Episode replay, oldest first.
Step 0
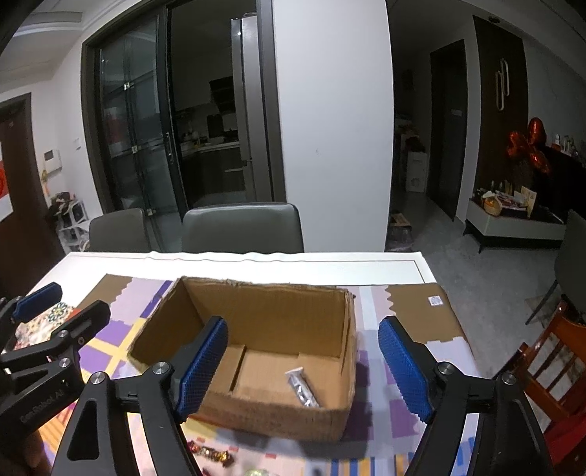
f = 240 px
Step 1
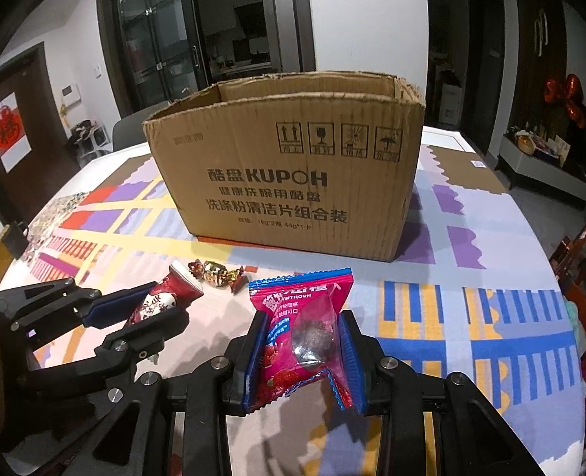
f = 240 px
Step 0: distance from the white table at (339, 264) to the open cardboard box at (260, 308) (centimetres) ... 30.8
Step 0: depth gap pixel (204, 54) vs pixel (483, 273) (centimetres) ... 109.7
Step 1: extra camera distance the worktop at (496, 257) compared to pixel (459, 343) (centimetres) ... 5.1
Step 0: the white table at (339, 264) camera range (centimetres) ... 56.9
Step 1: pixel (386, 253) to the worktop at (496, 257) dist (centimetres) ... 14.3
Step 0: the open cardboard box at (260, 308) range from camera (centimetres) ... 30.4
